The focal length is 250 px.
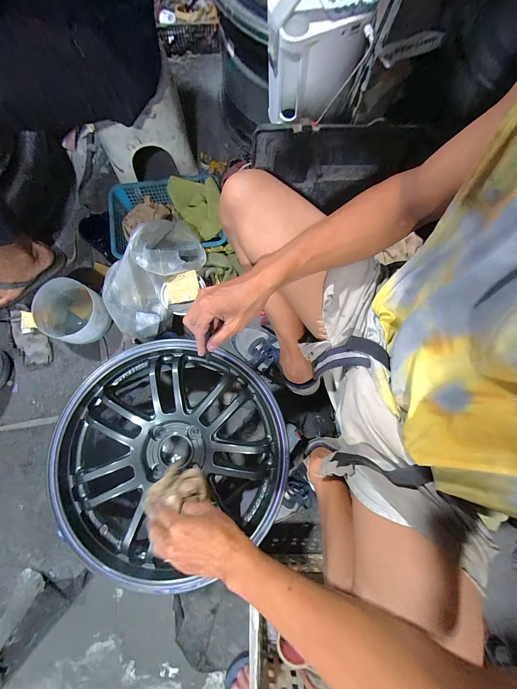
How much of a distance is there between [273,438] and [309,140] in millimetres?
548

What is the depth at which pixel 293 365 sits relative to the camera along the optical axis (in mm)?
568

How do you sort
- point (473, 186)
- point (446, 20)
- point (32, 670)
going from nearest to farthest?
1. point (473, 186)
2. point (446, 20)
3. point (32, 670)

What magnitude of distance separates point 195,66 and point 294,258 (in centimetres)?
93.6

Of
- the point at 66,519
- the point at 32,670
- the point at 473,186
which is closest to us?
the point at 473,186

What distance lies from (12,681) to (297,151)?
125.0 centimetres

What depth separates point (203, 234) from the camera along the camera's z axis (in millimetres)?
663

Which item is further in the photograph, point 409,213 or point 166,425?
point 166,425

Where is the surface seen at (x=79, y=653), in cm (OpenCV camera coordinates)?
(-41.0, 70.7, 56.3)

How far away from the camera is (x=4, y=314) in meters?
0.67

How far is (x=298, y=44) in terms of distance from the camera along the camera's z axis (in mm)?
350

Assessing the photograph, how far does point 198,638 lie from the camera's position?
1.888 ft

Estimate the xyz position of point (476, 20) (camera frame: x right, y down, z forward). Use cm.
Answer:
(29.2, -43.4, 33.0)

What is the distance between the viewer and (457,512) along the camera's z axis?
1.030 ft

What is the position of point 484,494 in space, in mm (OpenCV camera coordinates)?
(224, 148, 243)

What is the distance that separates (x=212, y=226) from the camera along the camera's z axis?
646 mm

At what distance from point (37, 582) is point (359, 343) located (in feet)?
2.88

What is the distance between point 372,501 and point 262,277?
36.2cm

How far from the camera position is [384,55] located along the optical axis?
347 mm

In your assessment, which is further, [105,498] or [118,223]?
[118,223]

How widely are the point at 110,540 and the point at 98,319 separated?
472 millimetres

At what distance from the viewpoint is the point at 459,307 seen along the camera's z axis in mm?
254

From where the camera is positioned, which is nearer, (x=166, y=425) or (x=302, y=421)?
(x=166, y=425)
